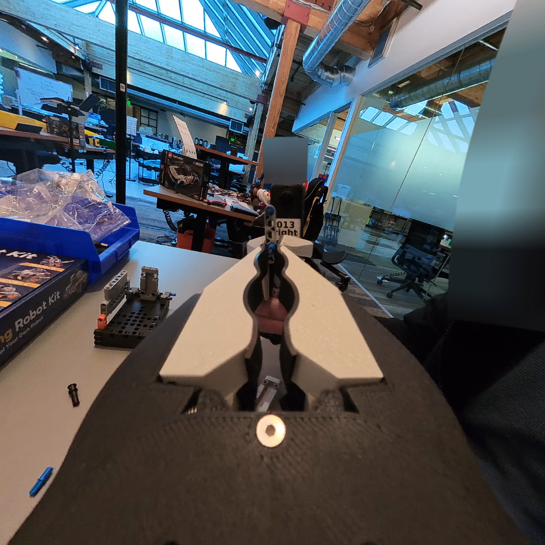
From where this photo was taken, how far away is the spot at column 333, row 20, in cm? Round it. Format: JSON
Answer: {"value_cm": 255}
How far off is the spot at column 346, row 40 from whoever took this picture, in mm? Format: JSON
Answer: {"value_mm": 3240}
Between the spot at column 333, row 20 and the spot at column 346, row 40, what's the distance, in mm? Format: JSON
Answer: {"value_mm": 917}
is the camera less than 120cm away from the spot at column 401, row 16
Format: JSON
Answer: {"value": false}
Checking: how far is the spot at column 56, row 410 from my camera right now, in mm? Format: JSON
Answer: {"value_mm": 220}
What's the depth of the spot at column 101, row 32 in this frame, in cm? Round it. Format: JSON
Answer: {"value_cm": 461}
